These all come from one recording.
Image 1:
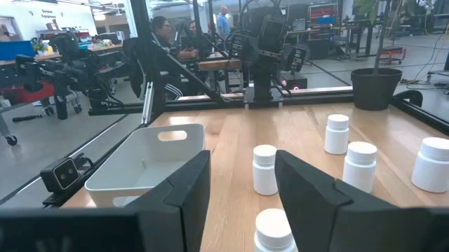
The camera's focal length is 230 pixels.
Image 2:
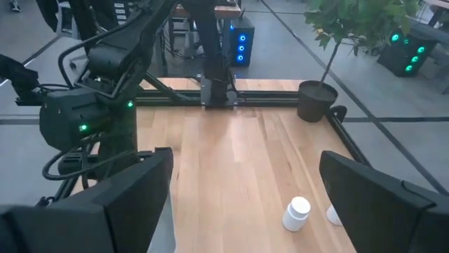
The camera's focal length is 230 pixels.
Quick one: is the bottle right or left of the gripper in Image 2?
right

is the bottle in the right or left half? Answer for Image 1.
right

